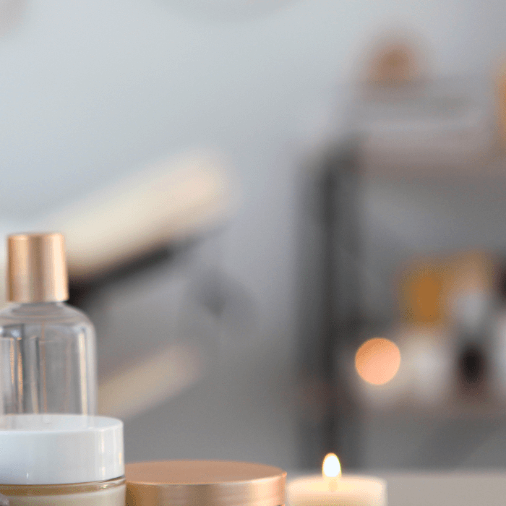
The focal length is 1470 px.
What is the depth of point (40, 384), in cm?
63.5
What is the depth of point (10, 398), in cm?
63.7
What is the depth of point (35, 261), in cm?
60.5
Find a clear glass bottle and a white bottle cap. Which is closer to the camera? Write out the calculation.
Clear glass bottle: pixel (41, 336), depth ~ 62.7 cm
White bottle cap: pixel (43, 450), depth ~ 56.0 cm
Depths: 56.0 < 62.7
Answer: white bottle cap
